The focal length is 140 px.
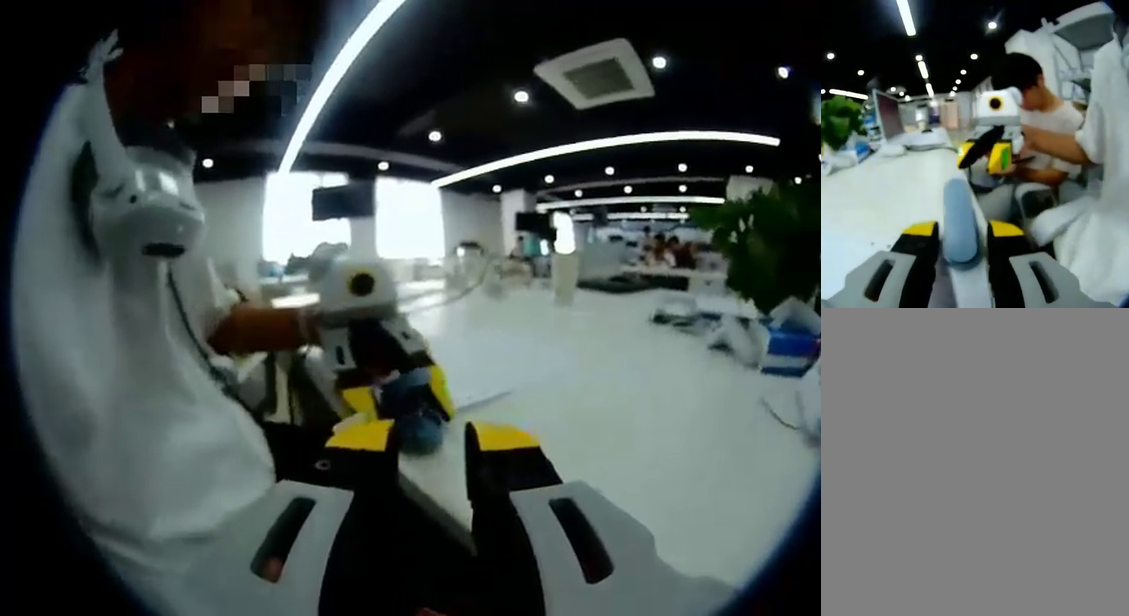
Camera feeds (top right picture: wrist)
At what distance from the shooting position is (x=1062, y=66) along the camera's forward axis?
1143mm

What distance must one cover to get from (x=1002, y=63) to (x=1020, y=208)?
1.714 feet

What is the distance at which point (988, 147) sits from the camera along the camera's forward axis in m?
0.24

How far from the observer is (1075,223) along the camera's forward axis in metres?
0.19

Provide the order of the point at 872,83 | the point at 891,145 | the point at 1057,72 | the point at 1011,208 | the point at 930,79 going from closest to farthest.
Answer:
the point at 891,145 → the point at 1011,208 → the point at 1057,72 → the point at 872,83 → the point at 930,79

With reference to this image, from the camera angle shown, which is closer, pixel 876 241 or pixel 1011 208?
pixel 876 241

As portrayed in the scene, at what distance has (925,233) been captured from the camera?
0.258ft

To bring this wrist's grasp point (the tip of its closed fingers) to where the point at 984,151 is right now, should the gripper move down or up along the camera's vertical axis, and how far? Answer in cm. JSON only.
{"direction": "up", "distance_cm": 6.0}

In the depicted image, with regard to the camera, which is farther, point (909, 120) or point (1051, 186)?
point (909, 120)

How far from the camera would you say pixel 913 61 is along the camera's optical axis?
121.80 inches

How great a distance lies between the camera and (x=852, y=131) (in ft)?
1.13

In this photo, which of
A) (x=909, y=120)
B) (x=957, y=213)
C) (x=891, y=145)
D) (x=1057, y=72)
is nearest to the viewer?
(x=957, y=213)

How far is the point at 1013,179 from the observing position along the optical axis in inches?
26.61

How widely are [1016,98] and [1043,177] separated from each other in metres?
0.43

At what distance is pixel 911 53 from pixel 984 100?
3888 mm

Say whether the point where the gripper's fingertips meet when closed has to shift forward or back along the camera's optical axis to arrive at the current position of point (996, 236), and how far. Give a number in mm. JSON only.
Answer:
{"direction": "back", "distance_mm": 41}

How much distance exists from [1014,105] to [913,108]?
6484 millimetres

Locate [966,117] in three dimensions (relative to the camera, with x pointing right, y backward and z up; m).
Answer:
(-0.356, -6.101, 1.655)

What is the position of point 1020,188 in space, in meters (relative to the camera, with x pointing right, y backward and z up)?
(0.196, -0.554, -0.145)

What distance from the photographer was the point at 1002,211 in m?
0.54

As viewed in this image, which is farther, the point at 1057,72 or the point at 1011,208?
the point at 1057,72

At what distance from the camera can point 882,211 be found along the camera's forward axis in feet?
0.46

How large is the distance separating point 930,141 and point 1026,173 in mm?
457

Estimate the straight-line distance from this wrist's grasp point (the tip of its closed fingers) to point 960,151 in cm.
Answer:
8.6

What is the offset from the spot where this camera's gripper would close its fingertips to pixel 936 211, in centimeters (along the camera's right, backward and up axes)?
(-3.7, -2.9, -1.5)

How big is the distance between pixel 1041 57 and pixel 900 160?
2.35 meters

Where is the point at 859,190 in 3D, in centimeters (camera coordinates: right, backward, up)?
(-21.9, -18.3, -6.7)
